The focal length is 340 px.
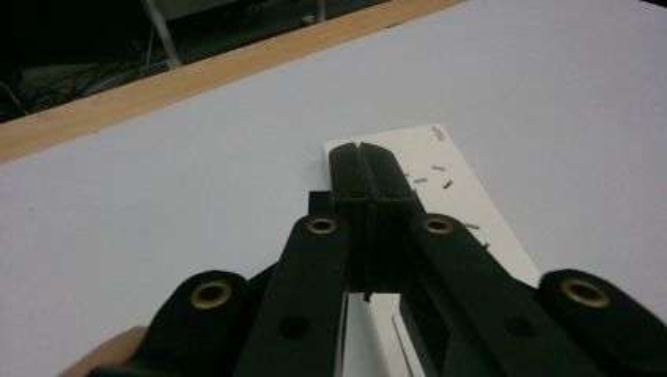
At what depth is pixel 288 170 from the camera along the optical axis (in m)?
0.258

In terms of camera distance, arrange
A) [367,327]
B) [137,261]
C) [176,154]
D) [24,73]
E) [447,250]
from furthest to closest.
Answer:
1. [24,73]
2. [176,154]
3. [137,261]
4. [367,327]
5. [447,250]

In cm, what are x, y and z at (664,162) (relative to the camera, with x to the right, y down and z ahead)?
(24.1, -1.9, 24.7)

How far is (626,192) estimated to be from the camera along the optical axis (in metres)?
0.230

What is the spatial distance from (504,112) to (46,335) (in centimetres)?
35.3

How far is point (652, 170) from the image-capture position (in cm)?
24.3

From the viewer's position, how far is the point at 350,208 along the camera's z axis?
0.085 meters

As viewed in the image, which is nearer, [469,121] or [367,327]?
[367,327]

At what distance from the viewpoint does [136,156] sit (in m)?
0.276

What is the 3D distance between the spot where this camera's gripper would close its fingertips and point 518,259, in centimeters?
11.3

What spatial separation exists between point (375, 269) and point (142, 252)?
184 millimetres

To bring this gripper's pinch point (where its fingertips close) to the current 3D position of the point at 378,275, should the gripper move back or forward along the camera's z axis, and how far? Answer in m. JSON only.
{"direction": "back", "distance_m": 0.022}

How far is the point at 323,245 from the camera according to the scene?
0.233 feet

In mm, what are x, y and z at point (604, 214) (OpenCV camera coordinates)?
(176, 17, 220)

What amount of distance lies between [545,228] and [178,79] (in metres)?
0.378

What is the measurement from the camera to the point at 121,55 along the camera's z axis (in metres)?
1.645

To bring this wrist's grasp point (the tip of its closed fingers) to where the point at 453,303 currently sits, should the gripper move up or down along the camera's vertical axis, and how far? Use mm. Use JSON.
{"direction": "down", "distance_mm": 18}

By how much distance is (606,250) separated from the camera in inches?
7.98

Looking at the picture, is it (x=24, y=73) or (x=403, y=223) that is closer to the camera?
(x=403, y=223)

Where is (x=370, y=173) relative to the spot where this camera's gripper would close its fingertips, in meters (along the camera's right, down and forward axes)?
(0.001, -0.006, -0.014)

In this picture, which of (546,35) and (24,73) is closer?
(546,35)

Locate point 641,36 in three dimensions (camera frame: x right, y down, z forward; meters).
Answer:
(0.332, -0.164, 0.367)

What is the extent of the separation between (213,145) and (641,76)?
396 millimetres

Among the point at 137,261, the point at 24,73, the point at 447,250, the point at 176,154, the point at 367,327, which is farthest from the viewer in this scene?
the point at 24,73

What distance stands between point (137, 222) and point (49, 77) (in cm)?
202.0

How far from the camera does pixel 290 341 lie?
4.9 cm

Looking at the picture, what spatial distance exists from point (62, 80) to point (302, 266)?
2.149 meters
